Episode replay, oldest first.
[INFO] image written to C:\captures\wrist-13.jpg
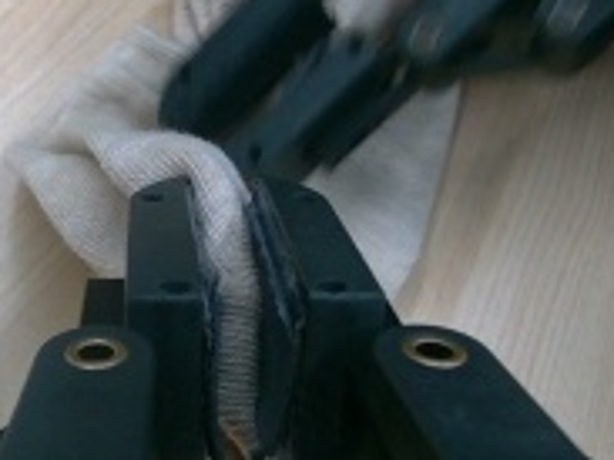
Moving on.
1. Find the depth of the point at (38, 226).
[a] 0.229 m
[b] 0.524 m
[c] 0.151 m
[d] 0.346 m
c
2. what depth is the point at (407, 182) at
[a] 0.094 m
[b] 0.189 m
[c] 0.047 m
b
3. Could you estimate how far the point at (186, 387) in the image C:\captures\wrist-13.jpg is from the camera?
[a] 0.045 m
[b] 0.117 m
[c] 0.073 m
c
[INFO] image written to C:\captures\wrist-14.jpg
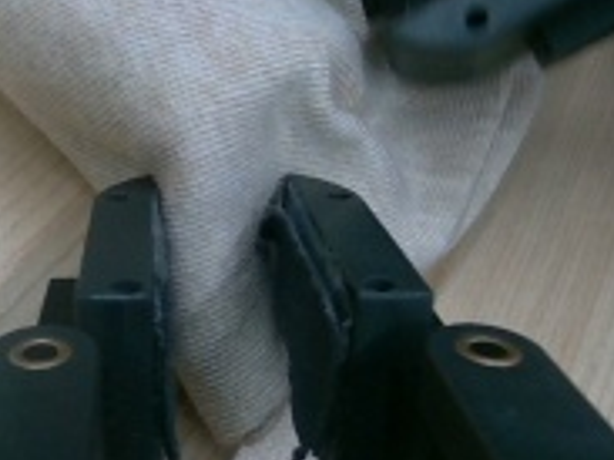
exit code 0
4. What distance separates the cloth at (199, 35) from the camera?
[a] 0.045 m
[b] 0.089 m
b
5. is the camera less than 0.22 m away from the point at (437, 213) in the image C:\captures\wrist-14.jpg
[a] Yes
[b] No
a
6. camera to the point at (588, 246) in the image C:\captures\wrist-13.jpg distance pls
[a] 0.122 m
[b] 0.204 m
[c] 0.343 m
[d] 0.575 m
b
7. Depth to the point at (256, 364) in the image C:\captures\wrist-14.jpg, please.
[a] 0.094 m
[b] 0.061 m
a
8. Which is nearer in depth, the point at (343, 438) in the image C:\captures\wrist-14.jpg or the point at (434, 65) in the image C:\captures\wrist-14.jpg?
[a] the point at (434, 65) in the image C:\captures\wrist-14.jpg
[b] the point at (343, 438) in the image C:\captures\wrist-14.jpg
b
